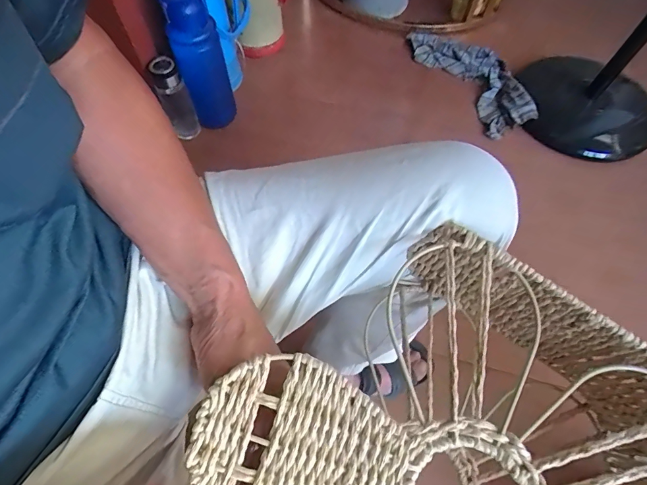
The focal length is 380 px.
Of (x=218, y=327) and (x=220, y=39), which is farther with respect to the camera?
(x=220, y=39)

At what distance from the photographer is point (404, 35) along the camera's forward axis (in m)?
1.164

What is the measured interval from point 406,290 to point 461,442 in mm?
172

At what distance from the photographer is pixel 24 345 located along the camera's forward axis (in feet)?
0.742

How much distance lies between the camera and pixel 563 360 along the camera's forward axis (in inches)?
14.10

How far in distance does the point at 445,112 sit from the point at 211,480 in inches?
44.70

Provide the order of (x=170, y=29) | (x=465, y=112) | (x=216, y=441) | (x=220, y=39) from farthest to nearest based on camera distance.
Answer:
(x=465, y=112)
(x=220, y=39)
(x=170, y=29)
(x=216, y=441)

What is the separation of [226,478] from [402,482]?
0.109 metres

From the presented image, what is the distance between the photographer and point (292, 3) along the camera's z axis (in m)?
1.243

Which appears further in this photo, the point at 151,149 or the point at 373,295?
the point at 373,295

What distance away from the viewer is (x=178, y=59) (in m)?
0.817

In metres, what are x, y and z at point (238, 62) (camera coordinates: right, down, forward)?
(-0.214, -0.455, 0.971)

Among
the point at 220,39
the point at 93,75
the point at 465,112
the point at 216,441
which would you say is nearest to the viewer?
the point at 216,441

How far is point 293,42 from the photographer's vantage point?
1254mm

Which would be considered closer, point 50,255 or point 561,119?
point 50,255

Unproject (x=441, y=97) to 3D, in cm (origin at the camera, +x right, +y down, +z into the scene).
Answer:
(35.8, -44.0, 116.4)

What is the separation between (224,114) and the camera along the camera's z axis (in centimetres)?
90.1

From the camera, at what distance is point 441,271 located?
1.207 feet

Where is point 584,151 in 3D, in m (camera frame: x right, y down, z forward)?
(0.692, -0.242, 1.019)

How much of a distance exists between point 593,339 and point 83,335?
38.4 cm

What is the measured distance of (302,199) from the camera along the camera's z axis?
13.59 inches

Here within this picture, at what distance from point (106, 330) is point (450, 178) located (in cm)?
29.2

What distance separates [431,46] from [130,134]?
1.087 m
